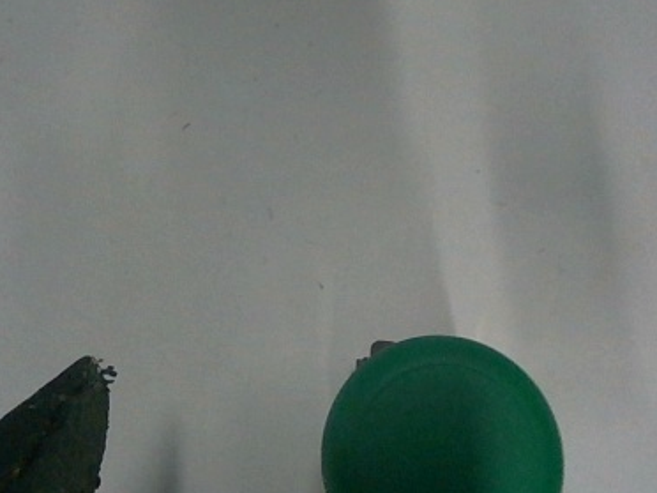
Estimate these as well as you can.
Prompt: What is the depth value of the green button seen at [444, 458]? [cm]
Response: 10.9cm or so.

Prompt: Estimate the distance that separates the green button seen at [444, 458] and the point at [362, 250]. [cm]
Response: I get 9.3cm.

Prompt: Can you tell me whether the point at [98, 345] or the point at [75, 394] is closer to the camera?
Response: The point at [75, 394] is closest.

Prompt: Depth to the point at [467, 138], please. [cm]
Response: The depth is 20.4cm.

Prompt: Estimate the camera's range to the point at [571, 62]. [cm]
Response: The camera is 21.0cm from the point at [571, 62].

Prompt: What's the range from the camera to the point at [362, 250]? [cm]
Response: The point at [362, 250] sits about 19.6cm away.

